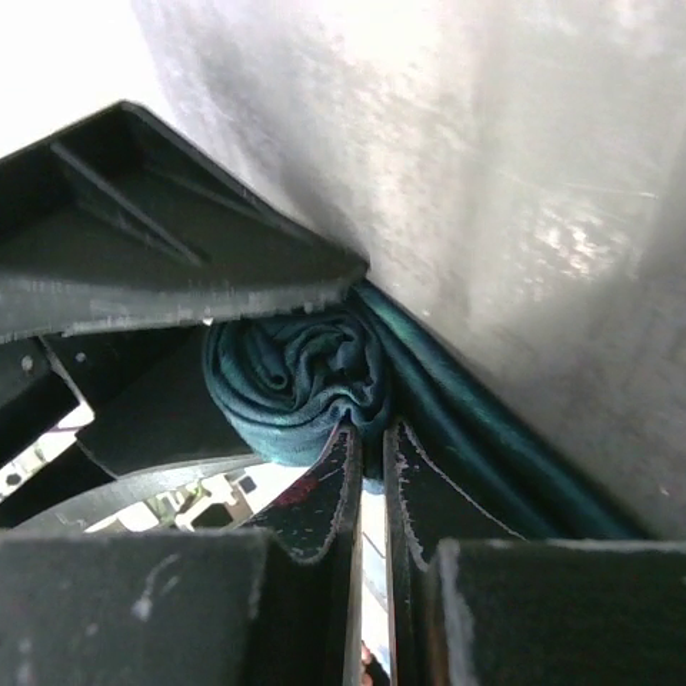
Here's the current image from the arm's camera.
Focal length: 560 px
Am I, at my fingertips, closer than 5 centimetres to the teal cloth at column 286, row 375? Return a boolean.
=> True
